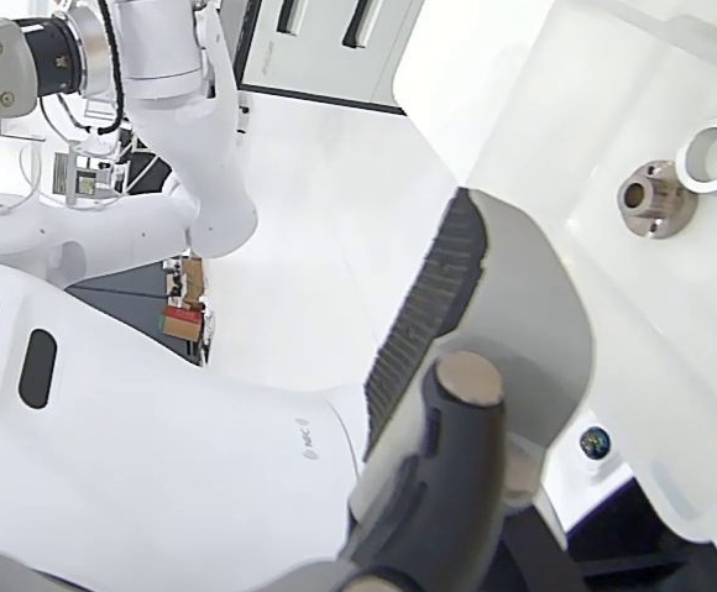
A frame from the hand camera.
Along the viewing direction, how far away is the surface at (617,513)? Answer in a sentence.
The z-distance from the camera to the surface at (617,513) is 100.3 centimetres.

Farther one, the surface at (208,58) or the surface at (393,193)? Answer in a sentence.
As for the surface at (208,58) and the surface at (393,193), the farther away is the surface at (393,193).

Depth to the surface at (147,312), please. Answer in a sentence.
Looking through the camera, the surface at (147,312) is about 444.1 centimetres away.

Depth estimate for the surface at (653,114), please. Answer in a sentence.
The depth at the surface at (653,114) is 50.7 centimetres.

depth of the surface at (652,160)
Answer in a sentence.
The depth of the surface at (652,160) is 50.6 centimetres.

